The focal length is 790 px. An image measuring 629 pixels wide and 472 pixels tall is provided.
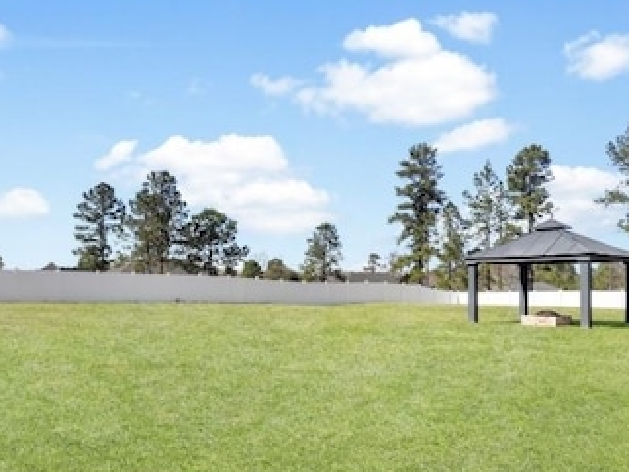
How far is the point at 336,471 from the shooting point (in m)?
7.83

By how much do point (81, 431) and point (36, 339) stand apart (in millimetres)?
5757

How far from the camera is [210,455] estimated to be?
801 centimetres

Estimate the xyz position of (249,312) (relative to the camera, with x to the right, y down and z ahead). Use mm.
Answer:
(-1754, 2070, 21110)

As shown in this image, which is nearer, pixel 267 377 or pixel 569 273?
pixel 267 377

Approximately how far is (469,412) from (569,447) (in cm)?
137

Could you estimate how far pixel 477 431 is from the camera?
9.14 metres

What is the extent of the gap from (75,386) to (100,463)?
2928 mm

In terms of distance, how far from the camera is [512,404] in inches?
405

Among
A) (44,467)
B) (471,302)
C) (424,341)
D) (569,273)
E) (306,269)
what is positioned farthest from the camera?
(306,269)

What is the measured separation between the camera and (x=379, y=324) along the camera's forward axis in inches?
722

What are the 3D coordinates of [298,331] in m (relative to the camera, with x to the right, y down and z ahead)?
(-0.34, 2.00, 16.34)

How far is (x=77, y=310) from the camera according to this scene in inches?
812

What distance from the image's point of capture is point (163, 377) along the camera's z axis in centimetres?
1117

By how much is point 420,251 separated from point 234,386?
47065 millimetres

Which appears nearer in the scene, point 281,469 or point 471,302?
point 281,469

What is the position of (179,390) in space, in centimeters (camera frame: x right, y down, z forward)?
(-182, 210, 1043)

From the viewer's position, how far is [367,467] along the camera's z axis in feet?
26.1

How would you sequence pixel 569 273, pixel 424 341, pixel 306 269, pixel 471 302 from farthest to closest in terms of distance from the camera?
1. pixel 306 269
2. pixel 569 273
3. pixel 471 302
4. pixel 424 341

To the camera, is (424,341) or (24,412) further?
(424,341)

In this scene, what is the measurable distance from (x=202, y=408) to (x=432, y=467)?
9.89ft

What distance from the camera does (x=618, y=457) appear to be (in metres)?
8.56

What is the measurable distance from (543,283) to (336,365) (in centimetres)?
5304
